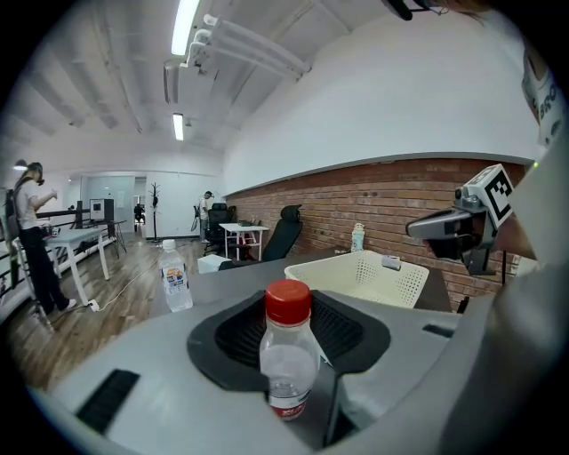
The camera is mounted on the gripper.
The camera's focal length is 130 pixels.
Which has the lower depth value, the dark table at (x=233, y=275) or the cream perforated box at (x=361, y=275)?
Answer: the cream perforated box
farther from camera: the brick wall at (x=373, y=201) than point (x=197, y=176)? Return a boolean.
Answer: false
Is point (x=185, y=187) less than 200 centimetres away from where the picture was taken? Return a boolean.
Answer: false
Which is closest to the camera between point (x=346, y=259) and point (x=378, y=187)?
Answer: point (x=346, y=259)
